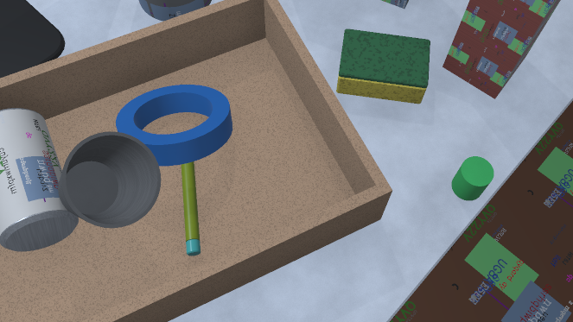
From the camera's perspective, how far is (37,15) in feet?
2.213

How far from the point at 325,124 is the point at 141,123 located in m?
0.184

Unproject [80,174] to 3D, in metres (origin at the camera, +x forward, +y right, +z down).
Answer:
(0.536, -0.184, 0.012)

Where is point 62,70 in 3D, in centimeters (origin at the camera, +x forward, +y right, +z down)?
(57.2, -21.5, -8.8)

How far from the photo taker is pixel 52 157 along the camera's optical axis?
55.6 centimetres

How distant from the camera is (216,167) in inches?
23.62

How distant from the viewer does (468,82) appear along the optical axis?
0.646 meters

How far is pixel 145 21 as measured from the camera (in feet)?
2.245

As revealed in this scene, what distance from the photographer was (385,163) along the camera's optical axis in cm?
60.5

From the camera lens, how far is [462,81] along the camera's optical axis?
0.648 metres

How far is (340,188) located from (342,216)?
8.5 cm

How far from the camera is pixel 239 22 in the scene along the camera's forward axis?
2.054 feet

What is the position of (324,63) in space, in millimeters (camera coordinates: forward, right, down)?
(659, 43, -111)

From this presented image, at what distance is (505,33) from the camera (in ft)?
1.821
